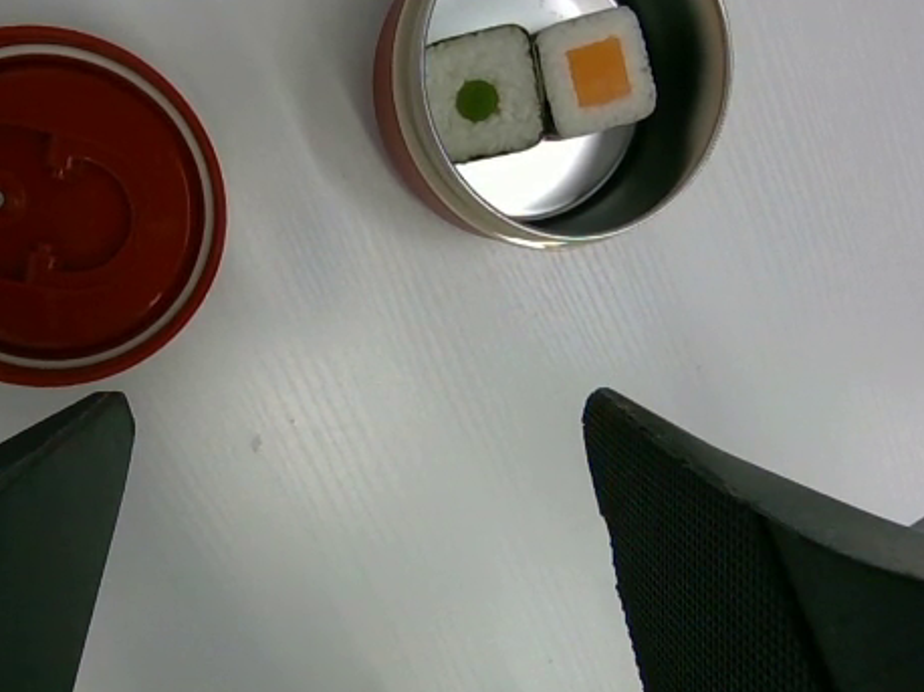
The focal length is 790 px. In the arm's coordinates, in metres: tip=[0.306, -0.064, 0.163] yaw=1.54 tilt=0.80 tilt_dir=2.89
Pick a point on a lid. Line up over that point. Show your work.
Lid: pixel (41, 202)
Going straight down, the gripper lands at: (272, 324)
Offset right in the picture ≈ -0.078 m
Offset up in the picture ≈ 0.046 m
Picture right, in the arm's axes = (cos(yaw), sin(yaw)) = (cos(1.54), sin(1.54)) = (0.031, 1.000)
Picture up, in the arm's axes = (-sin(yaw), cos(yaw)) = (-1.000, 0.031)
Move = offset right × picture right + offset up × picture up = -0.078 × (0.031, 1.000) + 0.046 × (-1.000, 0.031) = (-0.048, -0.077) m
New position = tip + move = (0.306, -0.064) + (-0.048, -0.077) = (0.258, -0.141) m
Distance to move = √((-0.048)² + (-0.077)²) = 0.091 m
Lined up to begin with (within 0.02 m)? 0.091 ≥ 0.02, so no
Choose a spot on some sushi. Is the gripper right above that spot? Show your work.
Sushi: pixel (481, 75)
Going straight down, the gripper lands at: (272, 324)
Offset right in the picture ≈ 0.066 m
Offset up in the picture ≈ 0.085 m
Picture right, in the arm's axes = (cos(yaw), sin(yaw)) = (cos(1.54), sin(1.54)) = (0.031, 1.000)
Picture up, in the arm's axes = (-sin(yaw), cos(yaw)) = (-1.000, 0.031)
Move = offset right × picture right + offset up × picture up = 0.066 × (0.031, 1.000) + 0.085 × (-1.000, 0.031) = (-0.083, 0.069) m
New position = tip + move = (0.306, -0.064) + (-0.083, 0.069) = (0.223, 0.005) m
Distance to move = √((-0.083)² + 0.069²) = 0.108 m
Lined up (within 0.02 m)? 0.108 ≥ 0.02, so no
